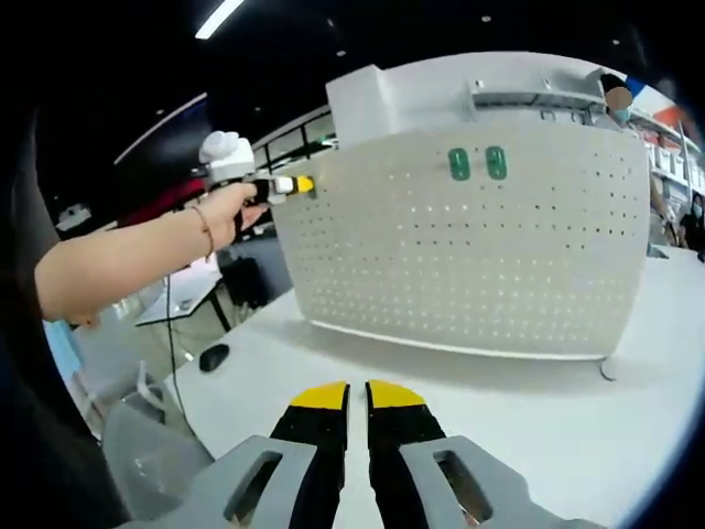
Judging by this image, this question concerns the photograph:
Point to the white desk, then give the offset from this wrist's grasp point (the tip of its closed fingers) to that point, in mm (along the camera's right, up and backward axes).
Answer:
(529, 408), offset (235, -138, -95)

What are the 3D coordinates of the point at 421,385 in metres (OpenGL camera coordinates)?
(0.103, -0.179, -0.334)

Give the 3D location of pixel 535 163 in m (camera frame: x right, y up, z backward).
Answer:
(0.225, 0.138, -0.205)

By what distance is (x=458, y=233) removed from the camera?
0.304 metres

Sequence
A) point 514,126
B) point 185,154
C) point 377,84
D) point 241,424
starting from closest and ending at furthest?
point 514,126 → point 241,424 → point 185,154 → point 377,84

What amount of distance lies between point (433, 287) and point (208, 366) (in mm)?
521

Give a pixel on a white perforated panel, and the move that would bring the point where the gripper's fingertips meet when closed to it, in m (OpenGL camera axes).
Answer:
(463, 254), offset (0.142, 0.083, -0.185)

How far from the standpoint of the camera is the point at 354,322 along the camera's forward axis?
493 mm

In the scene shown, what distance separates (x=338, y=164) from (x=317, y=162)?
0.045 meters

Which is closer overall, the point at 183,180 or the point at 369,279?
the point at 369,279

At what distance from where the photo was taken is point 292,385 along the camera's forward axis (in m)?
0.385

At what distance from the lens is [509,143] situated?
214 millimetres

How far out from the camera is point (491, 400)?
0.264 metres

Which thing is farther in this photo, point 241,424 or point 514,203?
point 241,424

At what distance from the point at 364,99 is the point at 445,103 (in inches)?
37.41

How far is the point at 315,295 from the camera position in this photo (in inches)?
20.61

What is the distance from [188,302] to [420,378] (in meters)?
0.696

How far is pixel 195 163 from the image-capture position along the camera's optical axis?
546 millimetres

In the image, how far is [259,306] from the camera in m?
2.611
